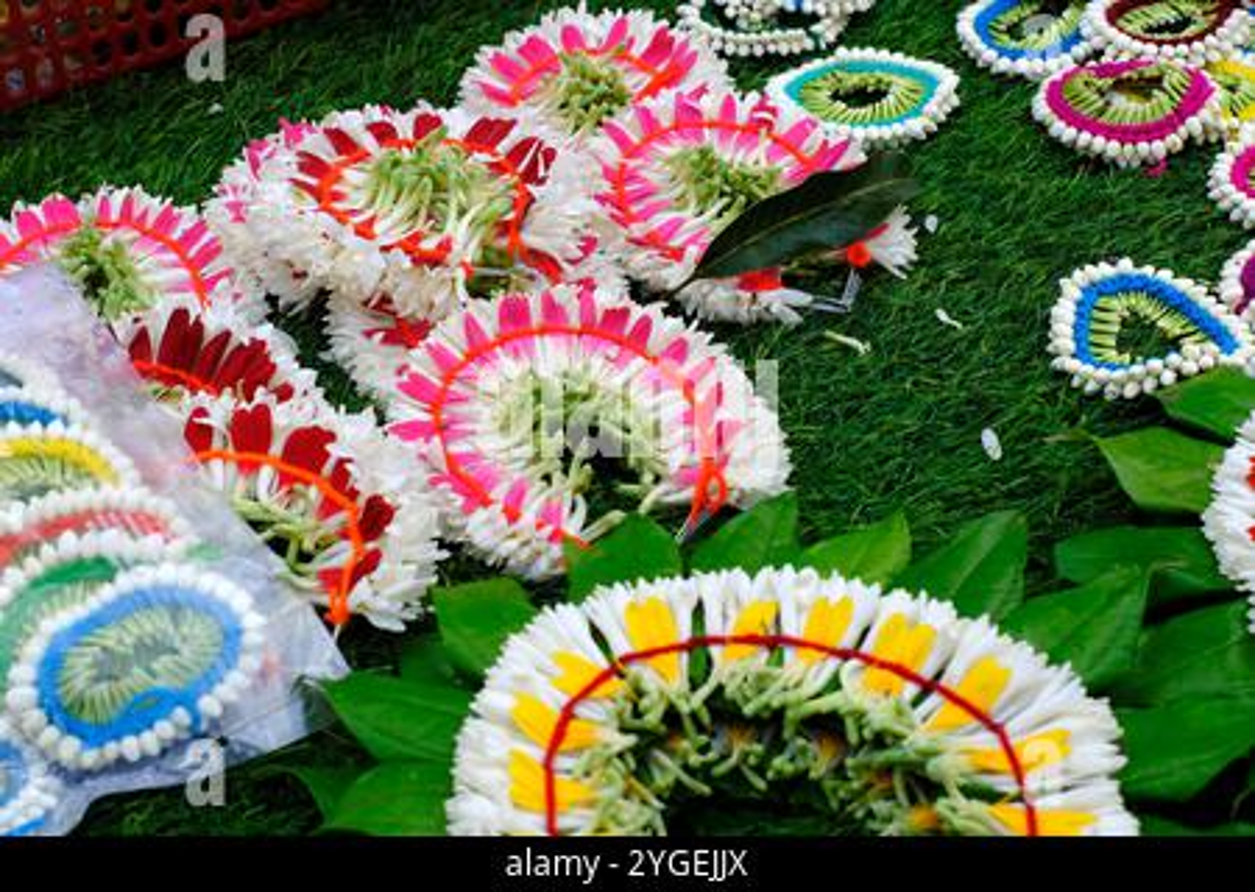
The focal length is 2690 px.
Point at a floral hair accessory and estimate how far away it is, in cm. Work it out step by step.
Position in the image: (782, 714)
Opposite edges: (475, 703), (1116, 726)
Size in pixels = √((1116 - 475)² + (726 - 703)²) = 641 px
Actual size ≈ 12.7 cm
Depth = focal length × actual size / size in pixels = 2690 × 12.7 / 641 = 53.3 cm
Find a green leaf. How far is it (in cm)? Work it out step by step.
Position in the image: (810, 218)
Opposite edges: (693, 277), (910, 177)
Size in pixels = √((910 - 693)² + (277 - 177)²) = 239 px
Actual size ≈ 5.9 cm
Depth = focal length × actual size / size in pixels = 2690 × 5.9 / 239 = 66.4 cm
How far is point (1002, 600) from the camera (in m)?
0.56
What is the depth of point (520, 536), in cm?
59.0
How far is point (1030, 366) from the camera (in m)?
0.66
